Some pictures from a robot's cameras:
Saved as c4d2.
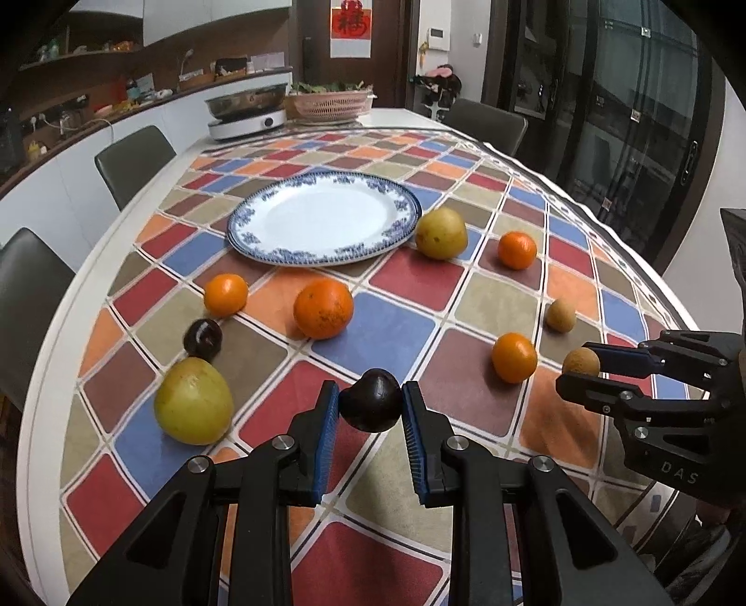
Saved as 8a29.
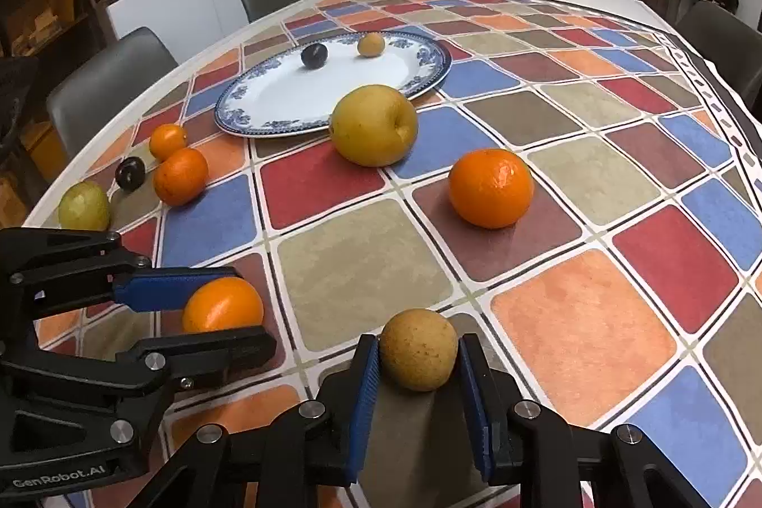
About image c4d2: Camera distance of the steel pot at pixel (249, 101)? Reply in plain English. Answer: 56.6 centimetres.
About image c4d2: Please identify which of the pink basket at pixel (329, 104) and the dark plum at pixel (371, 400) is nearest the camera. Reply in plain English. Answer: It looks like the dark plum is nearer.
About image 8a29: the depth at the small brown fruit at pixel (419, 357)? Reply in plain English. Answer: 10.7 centimetres.
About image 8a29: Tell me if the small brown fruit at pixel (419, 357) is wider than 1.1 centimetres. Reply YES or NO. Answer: YES
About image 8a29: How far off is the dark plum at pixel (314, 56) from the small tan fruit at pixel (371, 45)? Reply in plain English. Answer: Just about 5.7 centimetres.
